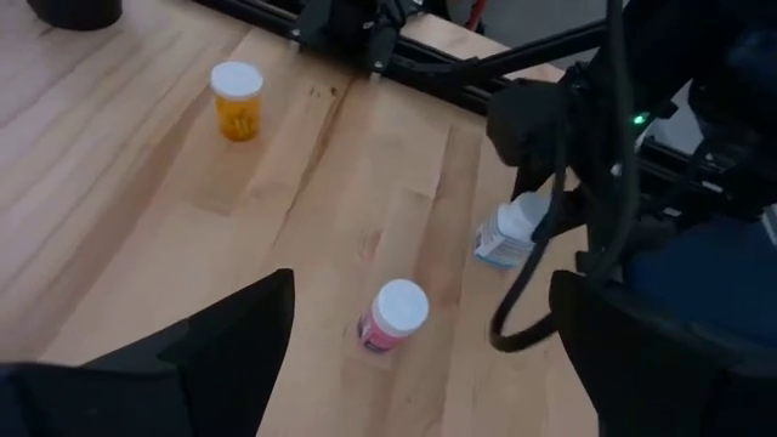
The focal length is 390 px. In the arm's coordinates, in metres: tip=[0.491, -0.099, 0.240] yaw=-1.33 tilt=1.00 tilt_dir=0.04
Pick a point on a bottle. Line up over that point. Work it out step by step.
Bottle: pixel (503, 237)
Where the gripper would land: (311, 422)
Error right in the image ≈ 0.154 m
Error up in the image ≈ 0.157 m
Image right, in the arm's axes = (cos(yaw), sin(yaw)) = (cos(-1.33), sin(-1.33)) = (0.238, -0.971)
Image up, in the arm's axes = (-sin(yaw), cos(yaw)) = (0.971, 0.238)
Move = error right * image right + error up * image up = 0.154 * (0.238, -0.971) + 0.157 * (0.971, 0.238) = (0.189, -0.112) m
New position = tip + move = (0.491, -0.099) + (0.189, -0.112) = (0.680, -0.211) m
Length of the move = sqrt(0.189^2 + (-0.112)^2) = 0.220 m
Lined up before moving (within 0.02 m)? 0.220 >= 0.02, so no
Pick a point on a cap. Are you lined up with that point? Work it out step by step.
Cap: pixel (236, 77)
Where the gripper would land: (311, 422)
Error right in the image ≈ -0.112 m
Error up in the image ≈ 0.269 m
Image right, in the arm's axes = (cos(yaw), sin(yaw)) = (cos(-1.33), sin(-1.33)) = (0.238, -0.971)
Image up, in the arm's axes = (-sin(yaw), cos(yaw)) = (0.971, 0.238)
Move = error right * image right + error up * image up = -0.112 * (0.238, -0.971) + 0.269 * (0.971, 0.238) = (0.235, 0.173) m
New position = tip + move = (0.491, -0.099) + (0.235, 0.173) = (0.726, 0.074) m
Length of the move = sqrt(0.235^2 + 0.173^2) = 0.292 m
Lined up (within 0.02 m)? 0.292 >= 0.02, so no
